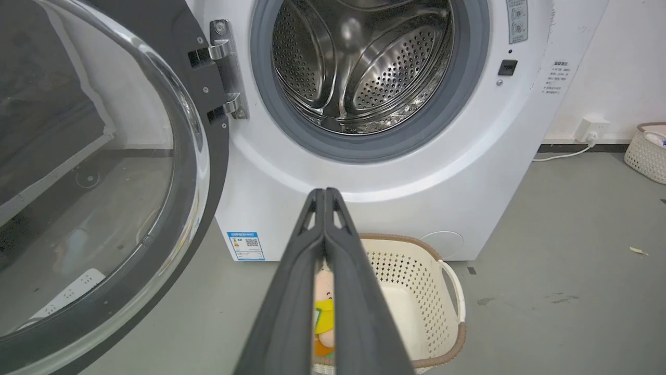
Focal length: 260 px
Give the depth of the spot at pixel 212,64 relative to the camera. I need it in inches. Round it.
13 inches

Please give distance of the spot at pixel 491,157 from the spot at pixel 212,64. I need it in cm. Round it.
46 centimetres

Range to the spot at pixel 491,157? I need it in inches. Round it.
17 inches

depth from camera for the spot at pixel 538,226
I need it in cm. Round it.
74 centimetres

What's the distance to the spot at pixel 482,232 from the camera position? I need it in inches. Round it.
22 inches

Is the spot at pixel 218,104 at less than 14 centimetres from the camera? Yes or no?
no

